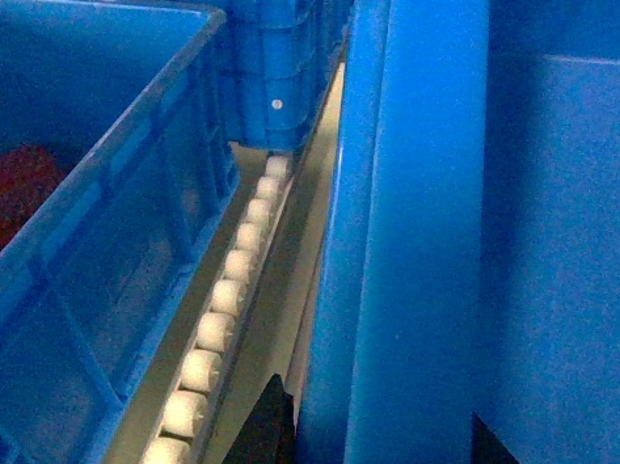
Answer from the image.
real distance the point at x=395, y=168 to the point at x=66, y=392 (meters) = 0.266
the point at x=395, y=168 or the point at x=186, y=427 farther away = point at x=186, y=427
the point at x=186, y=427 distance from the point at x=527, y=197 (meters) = 0.258
